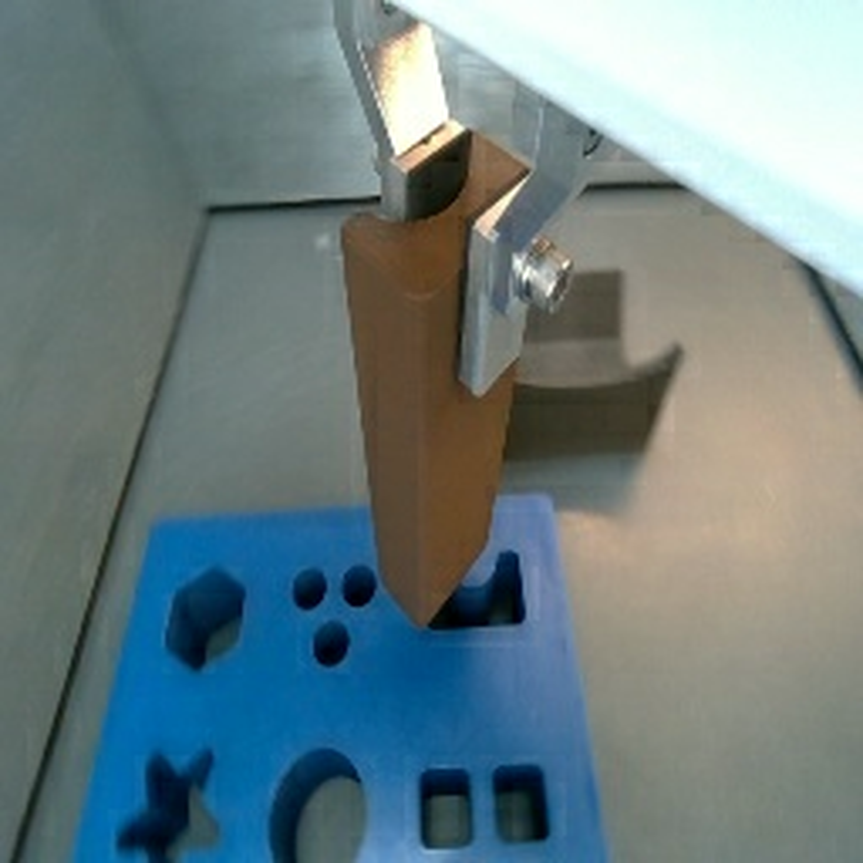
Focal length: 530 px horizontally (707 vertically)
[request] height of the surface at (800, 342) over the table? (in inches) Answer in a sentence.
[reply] Measured up from the table, the surface at (800, 342) is at 0.0 in.
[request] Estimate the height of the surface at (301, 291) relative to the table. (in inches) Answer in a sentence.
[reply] Measured up from the table, the surface at (301, 291) is at 0.0 in.
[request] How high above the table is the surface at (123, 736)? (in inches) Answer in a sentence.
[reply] Measured up from the table, the surface at (123, 736) is at 1.9 in.
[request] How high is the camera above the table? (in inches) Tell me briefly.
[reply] The camera is 12.0 in above the table.
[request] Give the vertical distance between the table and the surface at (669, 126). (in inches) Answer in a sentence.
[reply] Measured up from the table, the surface at (669, 126) is at 10.5 in.
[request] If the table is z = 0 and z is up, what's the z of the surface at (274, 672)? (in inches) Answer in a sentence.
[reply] Measured up from the table, the surface at (274, 672) is at 1.9 in.
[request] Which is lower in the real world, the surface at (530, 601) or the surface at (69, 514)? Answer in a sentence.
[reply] Of the surface at (530, 601) and the surface at (69, 514), the surface at (69, 514) is lower.
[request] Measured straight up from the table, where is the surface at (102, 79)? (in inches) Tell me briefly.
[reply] The surface at (102, 79) is 4.4 in above the table.
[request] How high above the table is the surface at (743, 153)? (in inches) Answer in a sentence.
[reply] Relative to the table, the height of the surface at (743, 153) is 10.5 in.
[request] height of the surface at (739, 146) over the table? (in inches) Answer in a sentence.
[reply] Measured up from the table, the surface at (739, 146) is at 10.5 in.
